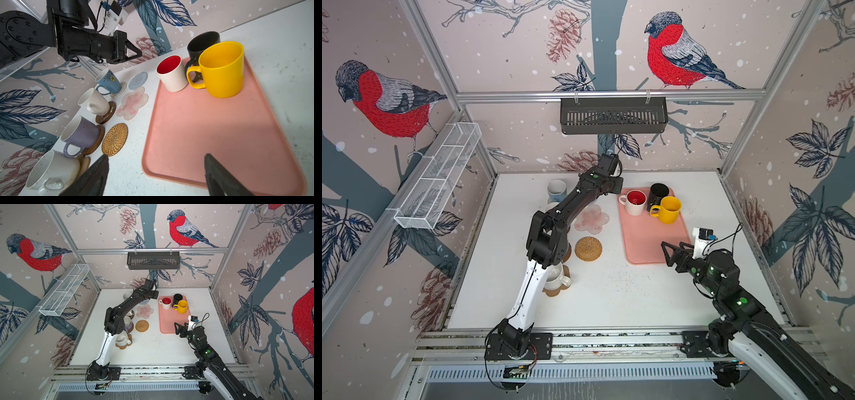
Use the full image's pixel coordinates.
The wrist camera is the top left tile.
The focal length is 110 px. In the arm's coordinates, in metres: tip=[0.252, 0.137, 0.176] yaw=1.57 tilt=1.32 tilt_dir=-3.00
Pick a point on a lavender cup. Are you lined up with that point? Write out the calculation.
Lavender cup: at (79, 132)
Where the gripper would land if lowered straight down: (199, 189)
Gap right in the picture ≈ -0.322 m
Gap up in the picture ≈ 0.154 m
Picture right, in the arm's axes = (cos(yaw), sin(yaw)) = (cos(1.57), sin(1.57)) = (0.001, 1.000)
Picture up, in the arm's axes = (-sin(yaw), cos(yaw)) = (-1.000, 0.001)
Move = gap right × picture right + gap up × picture up = -0.322 × (0.001, 1.000) + 0.154 × (-1.000, 0.001) = (-0.154, -0.322) m
Target = tip + move = (0.252, 0.137) + (-0.154, -0.322) = (0.098, -0.185) m
Length of the move = √((-0.154)² + (-0.322)²) = 0.357 m
Lined up (within 0.02 m)? 0.357 ≥ 0.02, so no
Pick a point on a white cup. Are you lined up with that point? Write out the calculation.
White cup: at (93, 102)
Where the gripper would land if lowered straight down: (199, 189)
Gap right in the picture ≈ -0.304 m
Gap up in the picture ≈ 0.263 m
Picture right, in the arm's axes = (cos(yaw), sin(yaw)) = (cos(1.57), sin(1.57)) = (0.001, 1.000)
Picture up, in the arm's axes = (-sin(yaw), cos(yaw)) = (-1.000, 0.001)
Move = gap right × picture right + gap up × picture up = -0.304 × (0.001, 1.000) + 0.263 × (-1.000, 0.001) = (-0.263, -0.304) m
Target = tip + move = (0.252, 0.137) + (-0.263, -0.304) = (-0.011, -0.167) m
Length of the move = √((-0.263)² + (-0.304)²) = 0.402 m
Lined up (within 0.02 m)? 0.402 ≥ 0.02, so no
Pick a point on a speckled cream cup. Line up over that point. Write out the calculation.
Speckled cream cup: at (50, 169)
Where the gripper would land if lowered straight down: (199, 189)
Gap right in the picture ≈ -0.358 m
Gap up in the picture ≈ 0.059 m
Picture right, in the arm's axes = (cos(yaw), sin(yaw)) = (cos(1.57), sin(1.57)) = (0.001, 1.000)
Picture up, in the arm's axes = (-sin(yaw), cos(yaw)) = (-1.000, 0.001)
Move = gap right × picture right + gap up × picture up = -0.358 × (0.001, 1.000) + 0.059 × (-1.000, 0.001) = (-0.059, -0.358) m
Target = tip + move = (0.252, 0.137) + (-0.059, -0.358) = (0.193, -0.221) m
Length of the move = √((-0.059)² + (-0.358)²) = 0.363 m
Lined up to begin with (within 0.02 m)? 0.363 ≥ 0.02, so no
